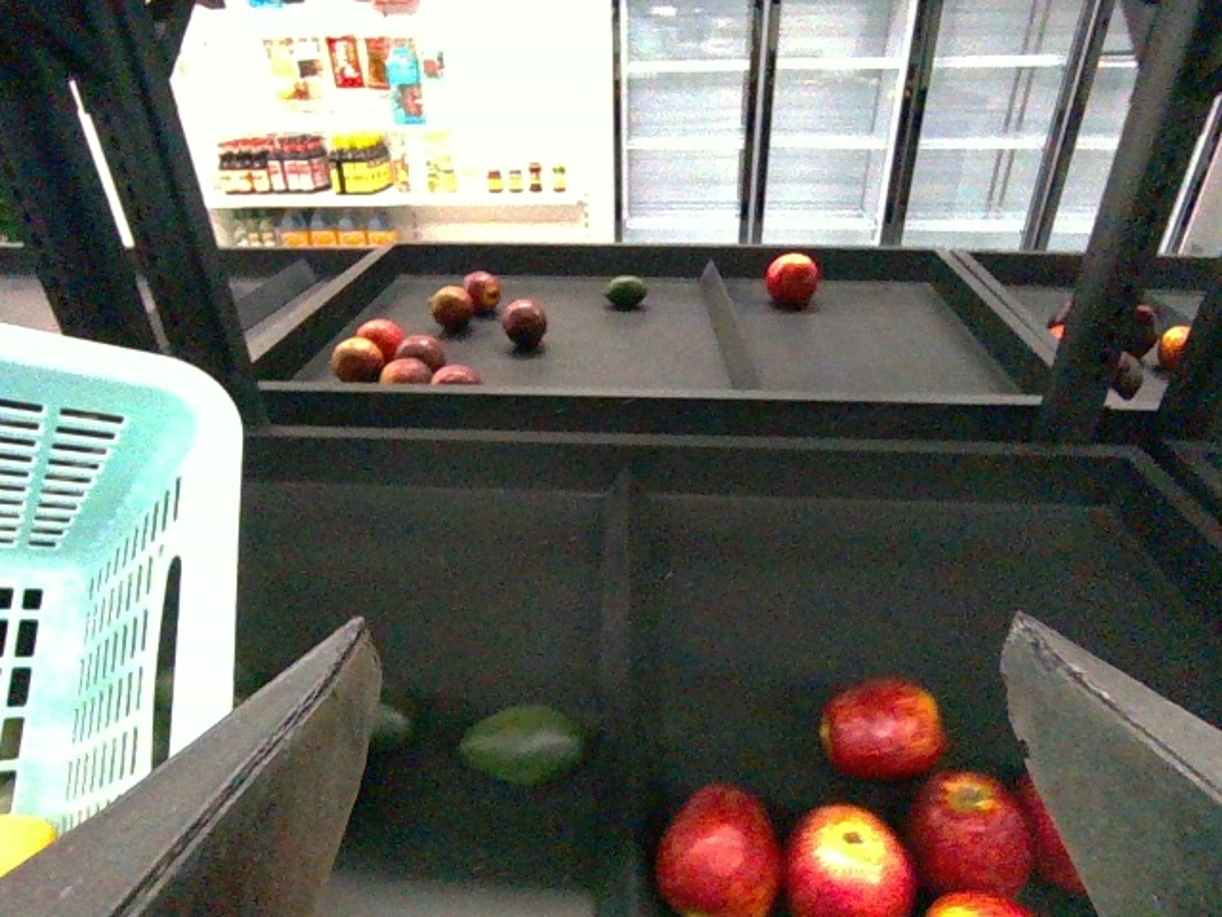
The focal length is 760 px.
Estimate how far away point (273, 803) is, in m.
0.075
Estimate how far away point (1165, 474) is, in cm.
82.7
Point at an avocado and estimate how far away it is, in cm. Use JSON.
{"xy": [524, 746], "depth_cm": 57.1}
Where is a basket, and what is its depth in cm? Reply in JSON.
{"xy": [121, 440], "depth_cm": 38.2}
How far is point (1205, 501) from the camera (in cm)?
79.4
